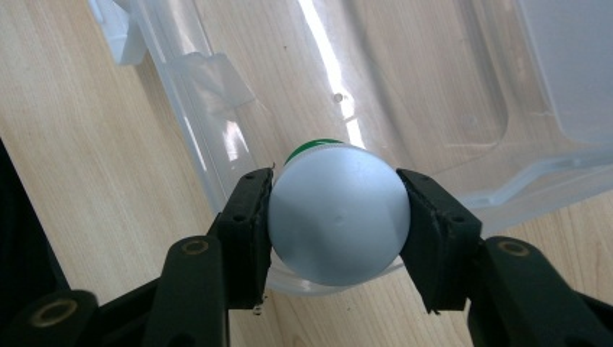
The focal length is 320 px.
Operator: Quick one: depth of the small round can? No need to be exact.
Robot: That's 8 centimeters.
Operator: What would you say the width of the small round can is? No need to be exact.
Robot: Just about 4 centimeters.
